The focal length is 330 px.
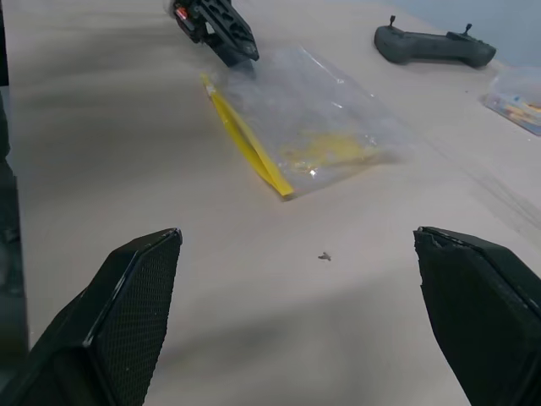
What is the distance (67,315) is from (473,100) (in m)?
0.556

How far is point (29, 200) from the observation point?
0.231 meters

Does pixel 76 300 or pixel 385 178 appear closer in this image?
pixel 76 300

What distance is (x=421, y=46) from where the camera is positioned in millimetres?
505

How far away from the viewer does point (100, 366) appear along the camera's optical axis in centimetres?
5.7

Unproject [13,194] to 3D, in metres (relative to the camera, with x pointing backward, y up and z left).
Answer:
(-0.242, 0.006, 0.187)

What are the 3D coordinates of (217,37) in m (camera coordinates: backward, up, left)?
(-0.359, 0.181, 0.053)

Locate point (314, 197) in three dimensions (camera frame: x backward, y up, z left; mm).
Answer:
(-276, 5, -40)

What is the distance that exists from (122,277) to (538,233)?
34.7cm

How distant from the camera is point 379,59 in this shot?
518mm

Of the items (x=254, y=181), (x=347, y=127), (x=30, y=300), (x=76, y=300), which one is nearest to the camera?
(x=76, y=300)

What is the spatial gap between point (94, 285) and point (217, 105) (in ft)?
1.005

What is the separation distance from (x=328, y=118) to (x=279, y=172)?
0.109 metres

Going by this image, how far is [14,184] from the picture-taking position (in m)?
0.246

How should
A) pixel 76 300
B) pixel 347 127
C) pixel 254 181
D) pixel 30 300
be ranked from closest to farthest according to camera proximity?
pixel 76 300 < pixel 30 300 < pixel 254 181 < pixel 347 127

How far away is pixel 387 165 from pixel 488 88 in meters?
0.330

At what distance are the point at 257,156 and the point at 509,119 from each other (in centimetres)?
37.7

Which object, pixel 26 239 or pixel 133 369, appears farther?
pixel 26 239

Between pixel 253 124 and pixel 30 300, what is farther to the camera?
pixel 253 124

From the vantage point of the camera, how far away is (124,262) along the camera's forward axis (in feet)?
0.234

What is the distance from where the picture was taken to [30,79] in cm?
33.7

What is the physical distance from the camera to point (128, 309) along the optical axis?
66 mm

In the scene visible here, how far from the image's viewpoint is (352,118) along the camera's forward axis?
366 millimetres
